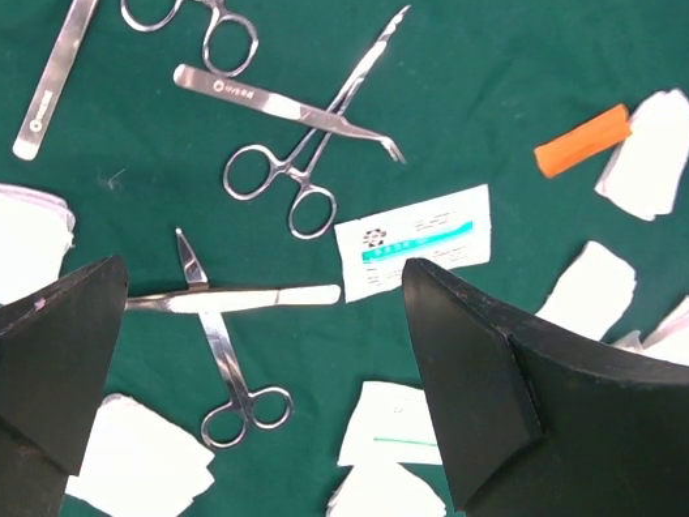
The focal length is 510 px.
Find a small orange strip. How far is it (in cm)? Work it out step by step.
Position in the image: (606, 131)
Opposite edges: (539, 165), (628, 118)
Apparent size = √((628 - 539)² + (165 - 118)²) = 101 px
Physical size ≈ 6.2 cm
Depth = focal length × physical size / apparent size = 510 × 6.2 / 101 = 31.3 cm
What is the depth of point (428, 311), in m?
0.125
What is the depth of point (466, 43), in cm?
26.8
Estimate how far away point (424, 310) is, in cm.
12.9
